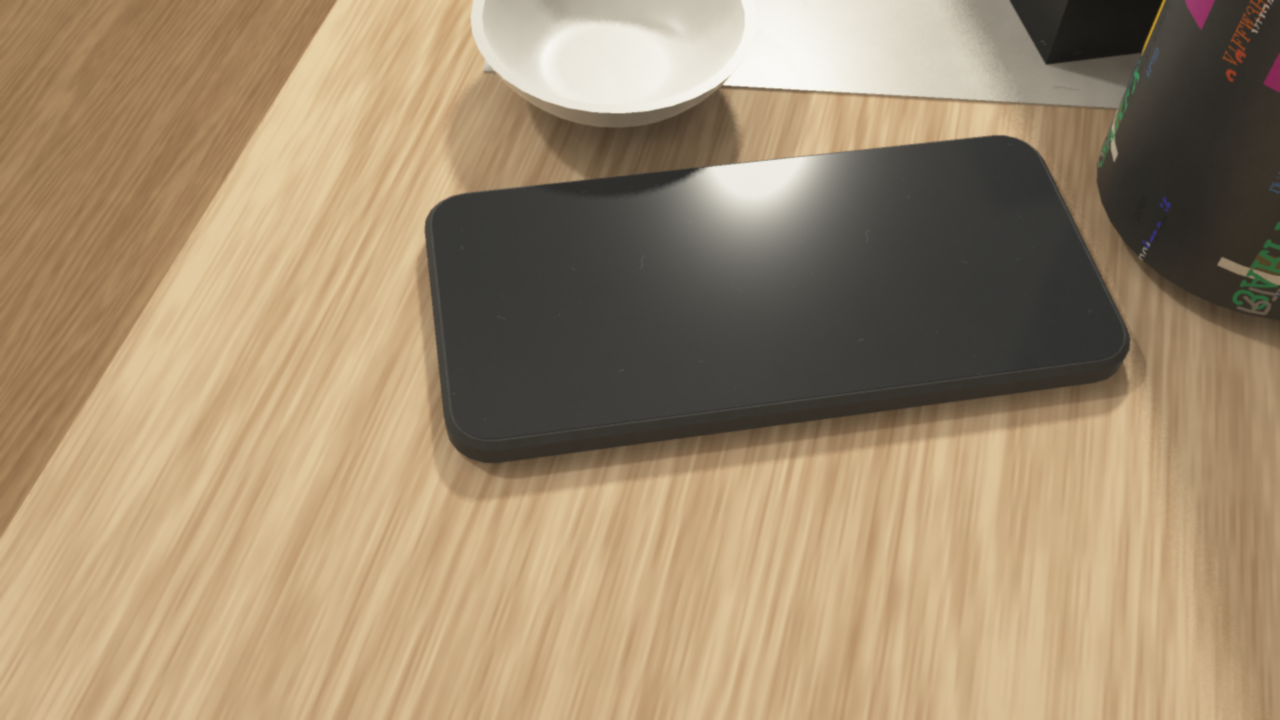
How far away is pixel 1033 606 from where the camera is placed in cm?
27.4

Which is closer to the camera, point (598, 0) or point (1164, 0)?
point (1164, 0)

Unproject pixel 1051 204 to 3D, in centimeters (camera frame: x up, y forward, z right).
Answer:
(3.9, 33.1, 10.3)

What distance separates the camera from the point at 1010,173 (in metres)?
0.337

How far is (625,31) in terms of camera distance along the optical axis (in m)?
0.371

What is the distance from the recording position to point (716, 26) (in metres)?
0.362

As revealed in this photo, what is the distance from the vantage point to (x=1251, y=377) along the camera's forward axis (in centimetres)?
31.0

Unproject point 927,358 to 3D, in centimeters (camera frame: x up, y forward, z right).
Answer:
(0.0, 30.1, 6.6)

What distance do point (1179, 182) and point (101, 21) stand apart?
1.428 m

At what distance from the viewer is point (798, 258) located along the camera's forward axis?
318 millimetres

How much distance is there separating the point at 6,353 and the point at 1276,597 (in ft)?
3.848

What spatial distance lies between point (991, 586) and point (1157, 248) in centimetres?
9.8

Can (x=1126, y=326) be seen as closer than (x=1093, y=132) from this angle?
Yes

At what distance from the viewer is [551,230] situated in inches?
12.67

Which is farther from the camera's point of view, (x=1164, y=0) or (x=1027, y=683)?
(x=1164, y=0)

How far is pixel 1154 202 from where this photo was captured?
311mm

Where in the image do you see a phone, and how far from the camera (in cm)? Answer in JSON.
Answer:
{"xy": [759, 296], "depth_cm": 31.1}

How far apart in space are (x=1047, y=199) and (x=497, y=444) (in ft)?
0.501
